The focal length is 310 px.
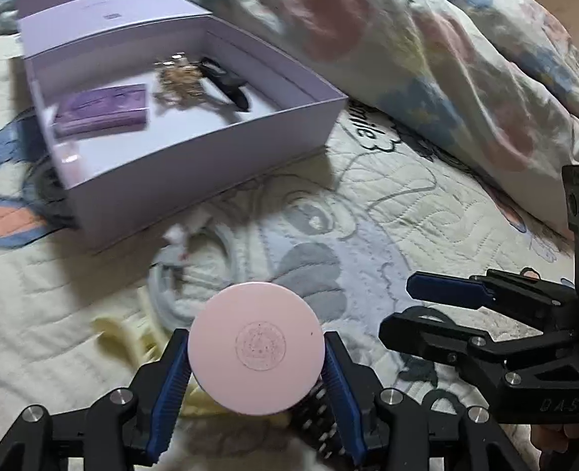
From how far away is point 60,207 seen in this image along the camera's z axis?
174mm

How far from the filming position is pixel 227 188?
0.732ft

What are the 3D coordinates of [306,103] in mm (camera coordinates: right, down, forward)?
(18, -125, 276)

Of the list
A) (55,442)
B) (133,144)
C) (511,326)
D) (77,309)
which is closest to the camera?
(55,442)

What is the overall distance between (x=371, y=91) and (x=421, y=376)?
0.334 metres

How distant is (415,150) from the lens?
367mm

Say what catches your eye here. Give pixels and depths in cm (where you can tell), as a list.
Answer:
- black polka-dot scrunchie (315, 420): 13.5 cm
- round pink compact (256, 348): 10.2 cm
- purple case (102, 110): 21.4 cm
- bunched floral duvet (431, 42): 32.0 cm
- open lilac box (204, 168): 18.9 cm
- coiled white cable (179, 274)

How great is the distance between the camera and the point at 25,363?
109 mm

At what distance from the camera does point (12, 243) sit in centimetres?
14.5

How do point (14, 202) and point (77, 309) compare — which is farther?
point (14, 202)

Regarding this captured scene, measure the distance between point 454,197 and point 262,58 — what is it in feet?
0.872

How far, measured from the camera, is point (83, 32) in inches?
8.67

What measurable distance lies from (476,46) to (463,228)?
0.899 feet

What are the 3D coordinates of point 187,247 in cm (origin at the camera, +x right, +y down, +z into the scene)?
(-6.4, 0.7, 18.6)

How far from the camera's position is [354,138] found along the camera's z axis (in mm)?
330

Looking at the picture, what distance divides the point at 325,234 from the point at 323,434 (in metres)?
0.141

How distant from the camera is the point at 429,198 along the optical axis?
1.006ft

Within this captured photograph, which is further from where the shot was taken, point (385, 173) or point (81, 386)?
point (385, 173)
